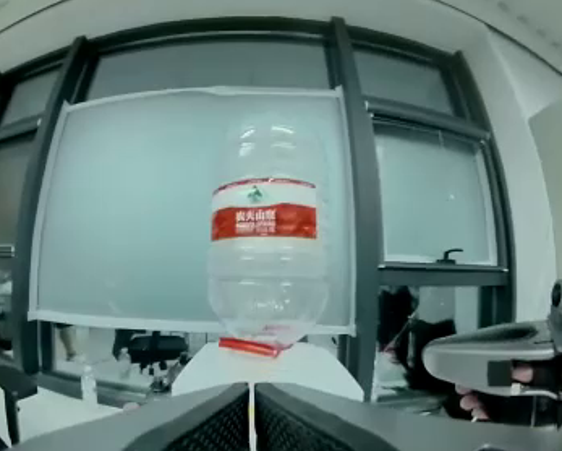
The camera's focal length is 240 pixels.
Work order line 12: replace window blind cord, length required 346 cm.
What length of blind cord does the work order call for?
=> The work order calls for 346 cm of blind cord.
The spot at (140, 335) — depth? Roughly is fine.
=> 0.93 m, roughly.
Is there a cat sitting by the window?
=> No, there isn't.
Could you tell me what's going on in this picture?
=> A large, clear plastic bottle with a red and white label stands in front of a window with pale blinds, with the dark jaws of a gripper at the bottom of the view.
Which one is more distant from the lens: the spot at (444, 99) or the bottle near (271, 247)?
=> Probably the spot at (444, 99).
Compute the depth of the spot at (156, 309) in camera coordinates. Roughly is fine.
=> Roughly 0.93 m.
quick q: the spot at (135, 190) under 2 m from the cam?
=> yes
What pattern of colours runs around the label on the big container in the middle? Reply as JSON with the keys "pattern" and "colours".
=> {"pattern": "horizontal bands", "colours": ["red", "white"]}
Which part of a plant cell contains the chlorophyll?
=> The chloroplasts.
